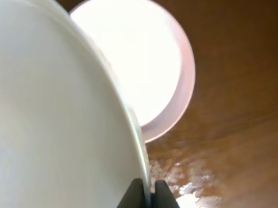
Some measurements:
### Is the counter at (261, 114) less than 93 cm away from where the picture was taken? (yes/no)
Yes

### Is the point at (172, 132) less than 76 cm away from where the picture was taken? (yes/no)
Yes

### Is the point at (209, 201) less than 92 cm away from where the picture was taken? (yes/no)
Yes

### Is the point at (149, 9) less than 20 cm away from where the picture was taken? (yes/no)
No

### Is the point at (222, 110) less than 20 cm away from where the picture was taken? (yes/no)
No

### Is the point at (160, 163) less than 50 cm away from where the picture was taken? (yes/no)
Yes

